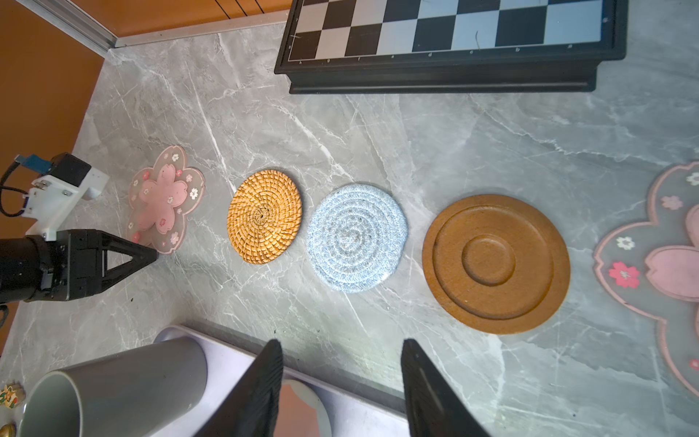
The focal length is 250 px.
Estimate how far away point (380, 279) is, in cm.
23.9
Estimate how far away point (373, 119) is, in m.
0.281
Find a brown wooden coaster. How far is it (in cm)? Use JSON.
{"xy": [496, 263], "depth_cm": 21.0}
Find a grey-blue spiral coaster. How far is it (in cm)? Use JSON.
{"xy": [358, 229], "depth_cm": 25.5}
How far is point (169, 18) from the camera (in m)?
0.463
